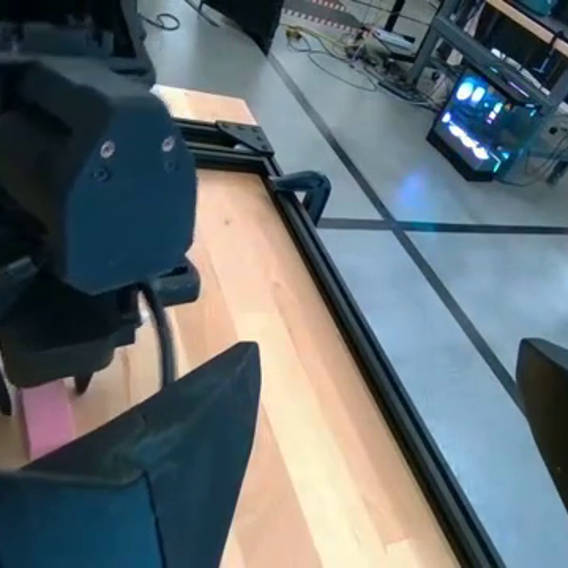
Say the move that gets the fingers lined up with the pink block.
Go 19.3 cm left and 13.6 cm down.
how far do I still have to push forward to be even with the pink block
About 17.6 cm.
